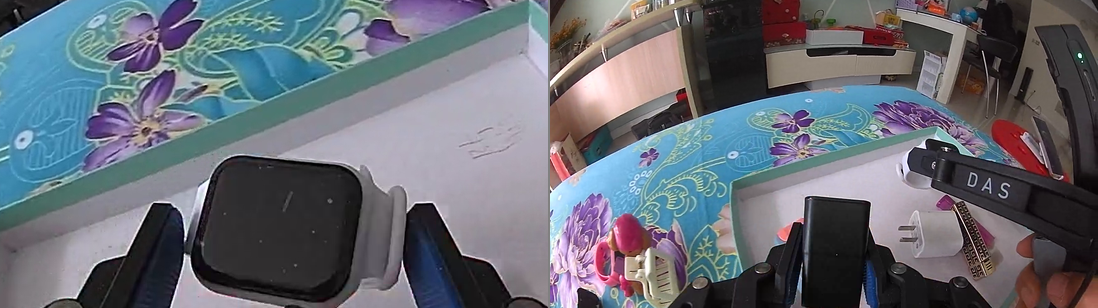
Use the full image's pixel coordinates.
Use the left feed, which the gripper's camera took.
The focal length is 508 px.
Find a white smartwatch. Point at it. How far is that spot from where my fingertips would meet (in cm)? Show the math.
Where the fingertips would meet: at (292, 224), depth: about 12.9 cm
White smartwatch: at (282, 232), depth: about 10.6 cm
Forward = object depth - fingertip depth = 10.6 - 12.9 = -2.3 cm
Right of the fingertips: about -0.2 cm
Down from the fingertips: about -0.5 cm
Total distance = sqrt(forward^2 + right^2 + down^2) = sqrt((-2.3)^2 + (-0.2)^2 + (-0.5)^2) = 2.4 cm
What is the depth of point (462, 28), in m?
0.206
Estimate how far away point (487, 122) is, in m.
0.201
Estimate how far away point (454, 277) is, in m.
0.085
